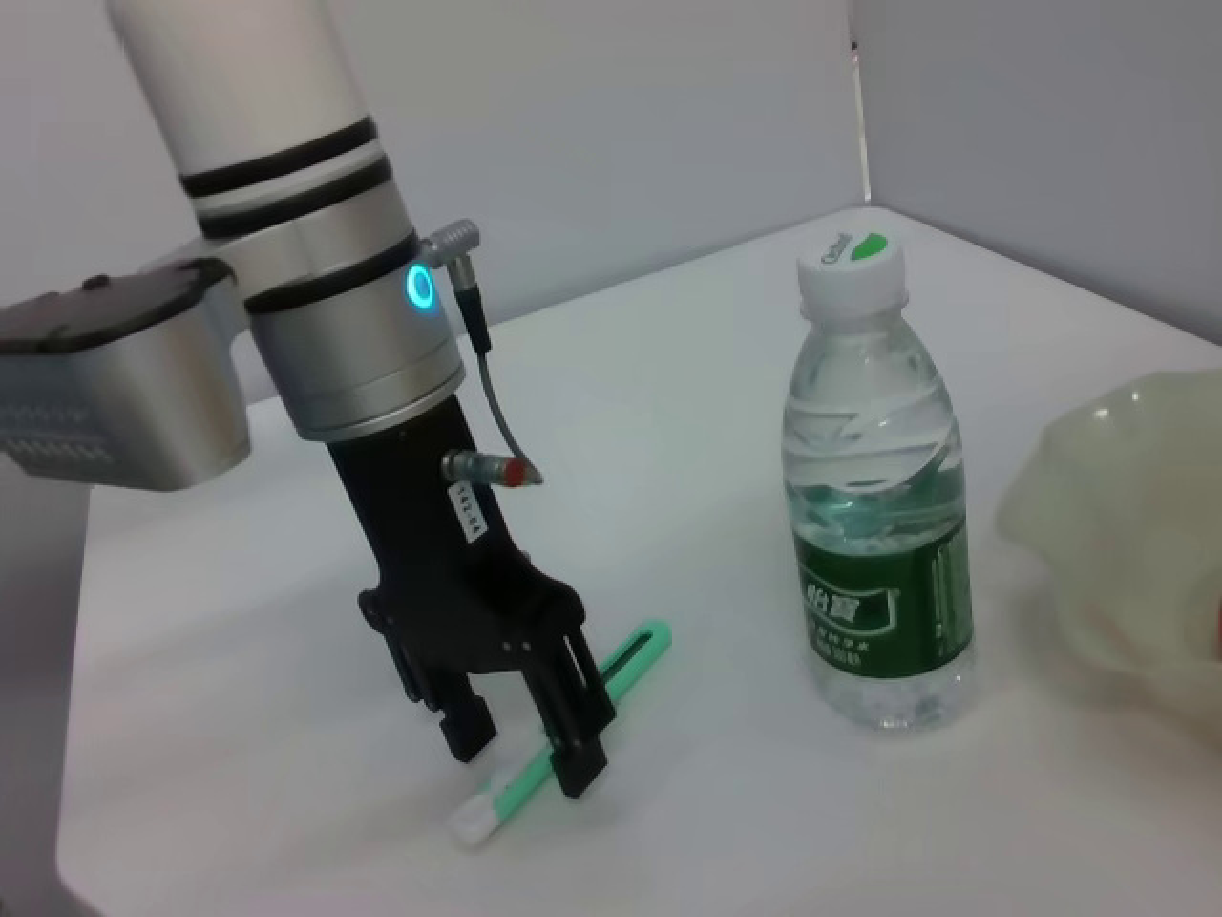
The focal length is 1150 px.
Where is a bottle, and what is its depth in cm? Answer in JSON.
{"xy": [871, 449], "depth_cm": 36.3}
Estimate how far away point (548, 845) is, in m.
0.406
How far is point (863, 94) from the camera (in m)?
0.862
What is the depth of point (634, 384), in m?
0.704
